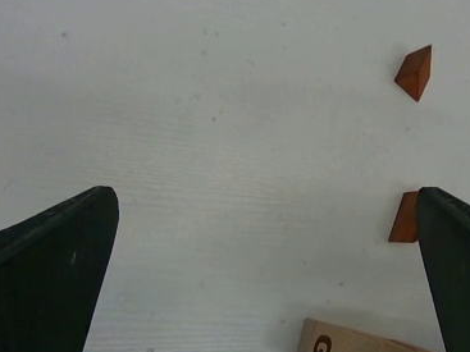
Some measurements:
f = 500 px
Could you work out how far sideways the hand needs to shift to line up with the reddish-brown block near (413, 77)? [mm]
110 to the right
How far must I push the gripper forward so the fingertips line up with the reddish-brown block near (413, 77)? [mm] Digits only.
226
